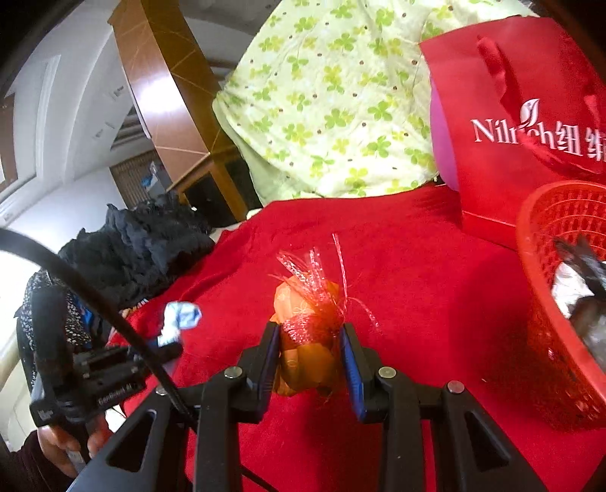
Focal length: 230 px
the spot at <141, 432> distance from viewpoint (m): 0.04
the spot at <354, 305> distance from viewpoint (m): 0.34
the spot at <241, 416> distance from viewpoint (m): 0.07
the spot at <424, 201> distance from viewpoint (m): 0.54
the spot at <305, 295> distance from viewpoint (m): 0.12
the spot at <473, 380> distance from viewpoint (m): 0.16
